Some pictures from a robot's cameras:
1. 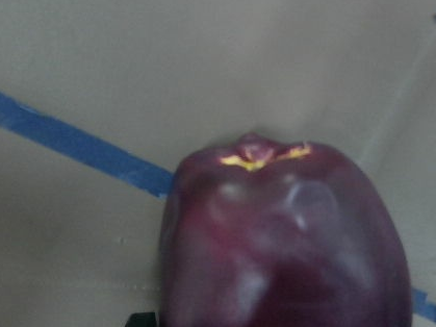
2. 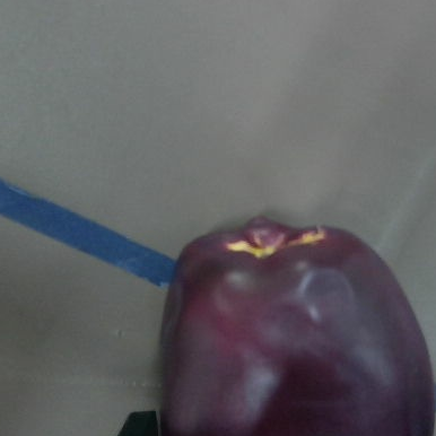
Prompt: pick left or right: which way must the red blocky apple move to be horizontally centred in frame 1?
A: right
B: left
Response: B

